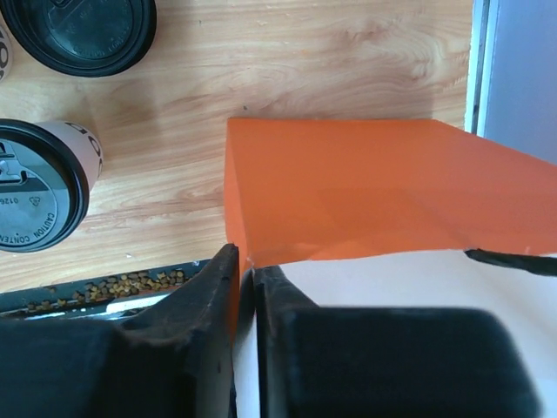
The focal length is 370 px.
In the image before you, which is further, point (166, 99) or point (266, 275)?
point (166, 99)

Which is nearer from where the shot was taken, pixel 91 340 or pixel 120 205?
pixel 91 340

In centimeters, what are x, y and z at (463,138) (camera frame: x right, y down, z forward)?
(14.8, -5.6, 30.5)

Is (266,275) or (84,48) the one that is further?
(84,48)

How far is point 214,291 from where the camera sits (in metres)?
0.095

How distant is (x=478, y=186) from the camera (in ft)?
0.668

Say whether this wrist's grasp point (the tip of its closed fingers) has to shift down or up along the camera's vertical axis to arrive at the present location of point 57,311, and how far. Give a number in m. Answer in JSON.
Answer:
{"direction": "down", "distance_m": 0.094}

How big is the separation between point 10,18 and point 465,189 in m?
0.301

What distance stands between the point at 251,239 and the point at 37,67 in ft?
0.948

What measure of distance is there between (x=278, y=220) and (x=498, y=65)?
1.153 ft

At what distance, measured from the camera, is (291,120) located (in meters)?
0.362

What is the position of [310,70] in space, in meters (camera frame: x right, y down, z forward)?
(0.029, -0.129, 0.348)

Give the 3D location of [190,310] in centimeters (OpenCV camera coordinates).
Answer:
(-1.9, 2.2, 8.1)

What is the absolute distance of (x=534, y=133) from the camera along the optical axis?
368mm

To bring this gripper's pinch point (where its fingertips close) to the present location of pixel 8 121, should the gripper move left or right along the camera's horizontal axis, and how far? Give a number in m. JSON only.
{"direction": "left", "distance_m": 0.155}

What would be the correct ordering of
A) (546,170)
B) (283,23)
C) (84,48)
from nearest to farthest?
1. (546,170)
2. (84,48)
3. (283,23)

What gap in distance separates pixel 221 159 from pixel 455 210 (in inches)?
9.42

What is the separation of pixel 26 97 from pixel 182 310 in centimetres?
32.7

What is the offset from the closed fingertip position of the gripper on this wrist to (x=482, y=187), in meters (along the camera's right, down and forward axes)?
(0.121, -0.028, 0.053)

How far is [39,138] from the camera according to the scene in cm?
22.5

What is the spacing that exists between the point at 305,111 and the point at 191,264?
20.2 centimetres

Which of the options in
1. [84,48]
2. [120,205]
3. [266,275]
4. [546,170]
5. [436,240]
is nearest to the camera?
[266,275]

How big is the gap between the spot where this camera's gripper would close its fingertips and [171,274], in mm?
292

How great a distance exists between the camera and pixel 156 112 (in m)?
0.336

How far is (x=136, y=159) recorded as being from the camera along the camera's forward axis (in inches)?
13.70

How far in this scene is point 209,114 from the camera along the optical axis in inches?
13.62

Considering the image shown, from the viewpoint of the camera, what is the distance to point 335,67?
0.351 metres
